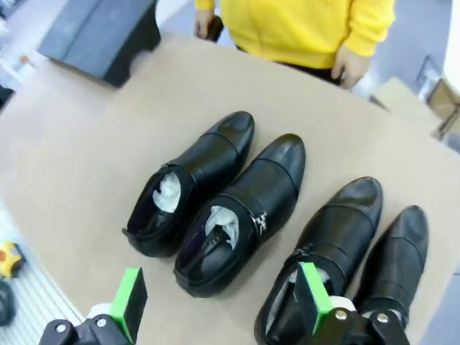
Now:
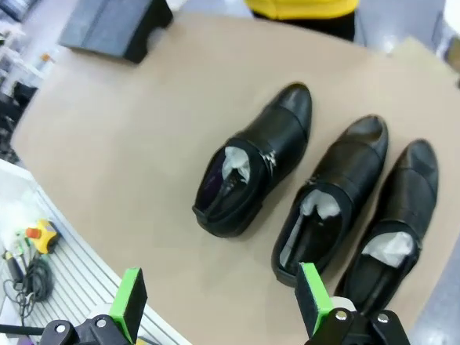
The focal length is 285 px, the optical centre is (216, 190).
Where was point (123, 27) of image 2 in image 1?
[107, 45]
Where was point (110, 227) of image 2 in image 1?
[78, 267]
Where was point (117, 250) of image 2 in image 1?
[86, 293]
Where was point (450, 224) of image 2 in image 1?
[434, 289]
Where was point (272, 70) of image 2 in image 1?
[263, 115]
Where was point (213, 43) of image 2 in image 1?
[202, 75]
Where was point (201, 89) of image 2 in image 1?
[185, 127]
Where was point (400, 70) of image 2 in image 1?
[397, 127]
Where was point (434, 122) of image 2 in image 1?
[427, 185]
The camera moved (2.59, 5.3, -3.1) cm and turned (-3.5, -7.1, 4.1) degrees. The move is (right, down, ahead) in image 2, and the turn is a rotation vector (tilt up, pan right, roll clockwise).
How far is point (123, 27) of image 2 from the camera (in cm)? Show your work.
Match in image 1: (107, 45)
Lens distortion: too large to triangulate
Estimated depth ~ 59.0 cm
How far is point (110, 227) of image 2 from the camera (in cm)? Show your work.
Match in image 1: (78, 267)
Lens distortion: too large to triangulate
Estimated depth ~ 53.1 cm
